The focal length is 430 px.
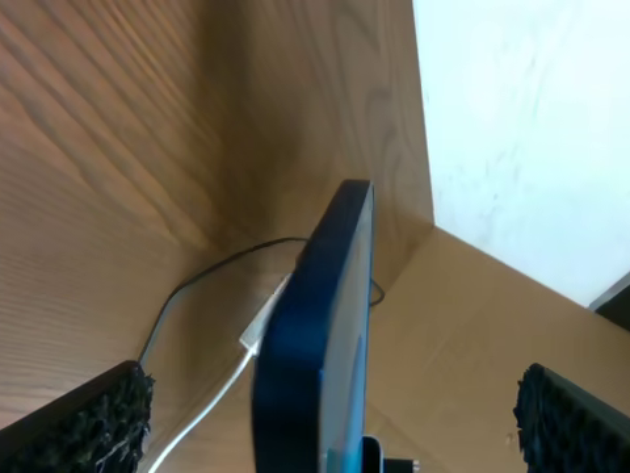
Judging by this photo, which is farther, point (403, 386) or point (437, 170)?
point (403, 386)

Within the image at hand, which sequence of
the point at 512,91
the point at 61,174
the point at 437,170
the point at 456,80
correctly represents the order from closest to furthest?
the point at 61,174
the point at 512,91
the point at 456,80
the point at 437,170

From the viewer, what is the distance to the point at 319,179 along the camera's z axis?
504mm

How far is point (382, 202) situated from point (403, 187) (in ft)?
0.212

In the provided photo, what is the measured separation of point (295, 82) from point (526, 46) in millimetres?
234

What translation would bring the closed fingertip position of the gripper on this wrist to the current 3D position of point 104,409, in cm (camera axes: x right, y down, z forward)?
(-4.3, -0.2, -1.5)

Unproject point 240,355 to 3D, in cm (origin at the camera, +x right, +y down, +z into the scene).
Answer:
(-10.0, 16.1, 58.5)

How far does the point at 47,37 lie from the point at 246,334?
15.69 inches

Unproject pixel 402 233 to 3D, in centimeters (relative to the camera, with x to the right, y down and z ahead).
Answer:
(17.4, -0.7, 83.8)

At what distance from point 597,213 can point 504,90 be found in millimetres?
224

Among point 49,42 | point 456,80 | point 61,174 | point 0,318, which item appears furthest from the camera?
point 456,80

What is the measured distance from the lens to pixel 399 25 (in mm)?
462

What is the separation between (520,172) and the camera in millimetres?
593

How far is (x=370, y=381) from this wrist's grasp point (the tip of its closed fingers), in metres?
0.847

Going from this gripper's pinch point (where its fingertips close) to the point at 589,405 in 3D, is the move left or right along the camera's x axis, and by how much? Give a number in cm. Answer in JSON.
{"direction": "right", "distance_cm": 4.2}

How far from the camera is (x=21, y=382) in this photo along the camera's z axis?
0.333 meters

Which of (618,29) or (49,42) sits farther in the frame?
(618,29)

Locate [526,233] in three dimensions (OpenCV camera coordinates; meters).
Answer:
(0.374, -0.006, 0.728)

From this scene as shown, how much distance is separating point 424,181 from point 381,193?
0.167 m

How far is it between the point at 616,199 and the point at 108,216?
554mm

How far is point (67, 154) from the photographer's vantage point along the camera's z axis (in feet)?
0.877

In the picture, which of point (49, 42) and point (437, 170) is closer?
point (49, 42)

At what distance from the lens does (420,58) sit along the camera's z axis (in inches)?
21.03

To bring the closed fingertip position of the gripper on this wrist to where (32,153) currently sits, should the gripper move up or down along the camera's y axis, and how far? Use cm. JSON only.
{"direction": "up", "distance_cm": 8.2}

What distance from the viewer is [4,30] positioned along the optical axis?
213mm

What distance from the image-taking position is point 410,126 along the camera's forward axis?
2.014 ft

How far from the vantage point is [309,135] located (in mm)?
442
